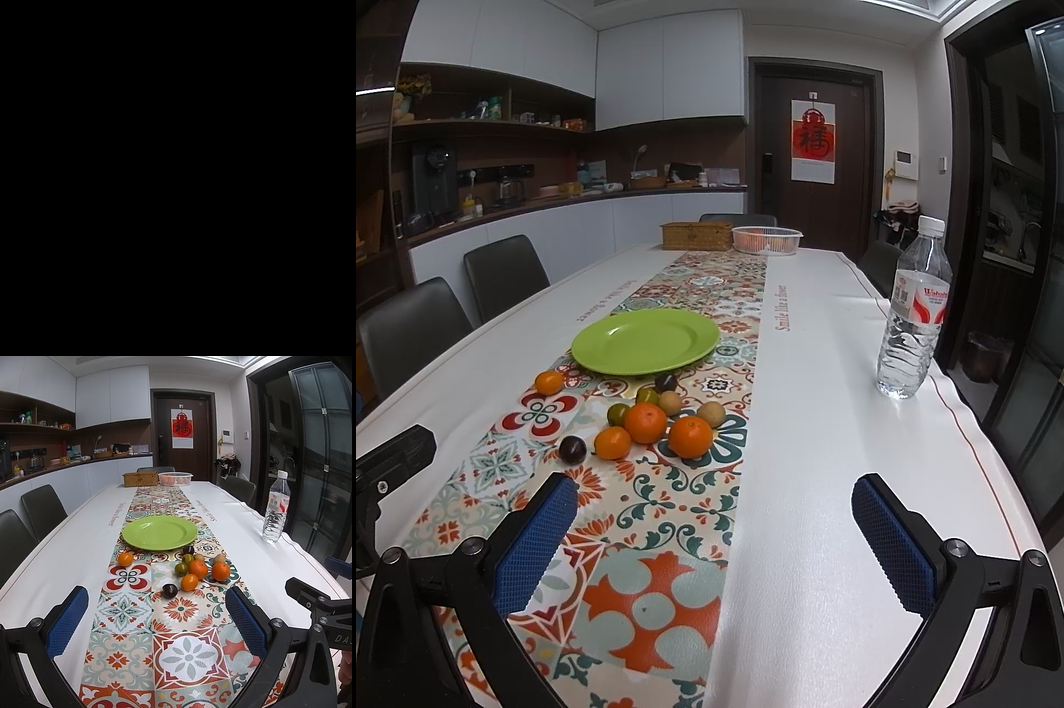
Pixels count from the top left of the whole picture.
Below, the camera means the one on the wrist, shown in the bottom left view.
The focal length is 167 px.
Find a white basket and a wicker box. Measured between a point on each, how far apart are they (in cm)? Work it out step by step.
White basket: pixel (175, 478), depth ≈ 116.5 cm
Wicker box: pixel (140, 479), depth ≈ 119.2 cm
Offset in the image plane ≈ 25.8 cm
Depth offset = 119.2 - 116.5 = 2.7 cm
Straight-line distance = √(offset in the image plane² + depth offset²) = √(25.8² + 2.7²) = 25.9 cm
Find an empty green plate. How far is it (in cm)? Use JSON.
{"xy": [160, 532], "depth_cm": 51.3}
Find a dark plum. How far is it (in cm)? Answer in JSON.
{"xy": [170, 590], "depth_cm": 28.6}
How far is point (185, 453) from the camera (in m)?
2.371
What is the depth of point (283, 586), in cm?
28.2
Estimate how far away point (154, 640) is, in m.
0.216
